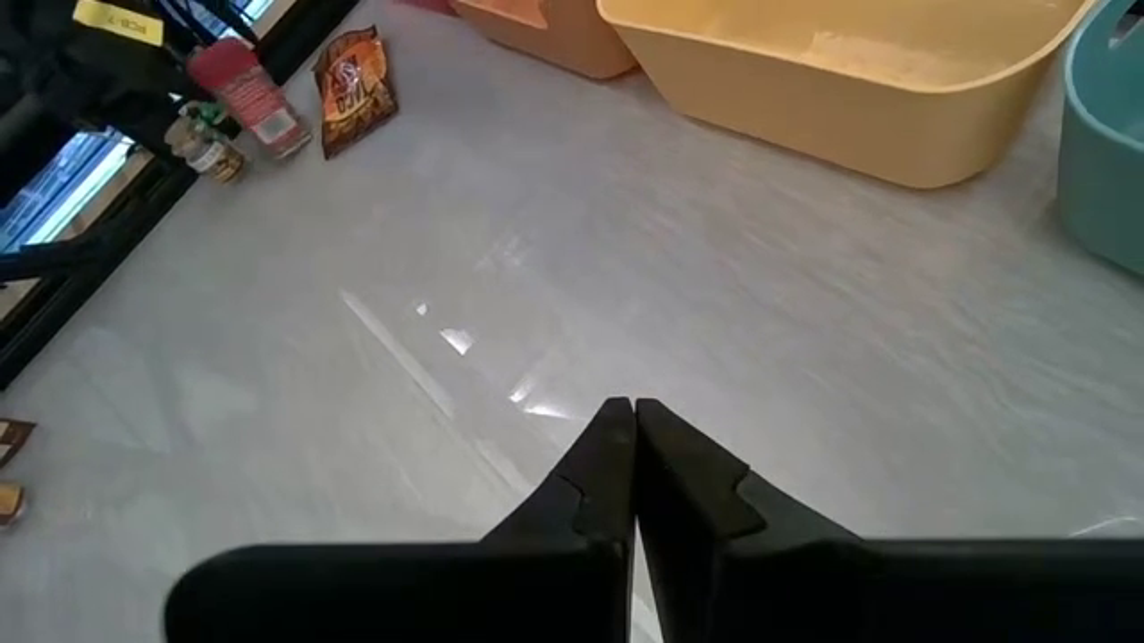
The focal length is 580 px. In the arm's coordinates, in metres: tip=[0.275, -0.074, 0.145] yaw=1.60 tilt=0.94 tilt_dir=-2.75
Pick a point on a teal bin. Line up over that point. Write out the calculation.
Teal bin: pixel (1101, 134)
Going straight down, the gripper lands at: (772, 534)
Offset right in the picture: about 0.120 m
Offset up in the picture: about 0.093 m
Picture right, in the arm's axes = (cos(yaw), sin(yaw)) = (cos(1.60), sin(1.60)) = (-0.029, 1.000)
Picture up, in the arm's axes = (-sin(yaw), cos(yaw)) = (-1.000, -0.029)
Move = offset right * picture right + offset up * picture up = 0.120 * (-0.029, 1.000) + 0.093 * (-1.000, -0.029) = (-0.096, 0.117) m
New position = tip + move = (0.275, -0.074) + (-0.096, 0.117) = (0.179, 0.043) m
Length of the move = sqrt((-0.096)^2 + 0.117^2) = 0.151 m
Lined up to begin with (within 0.02 m)? 0.151 >= 0.02, so no
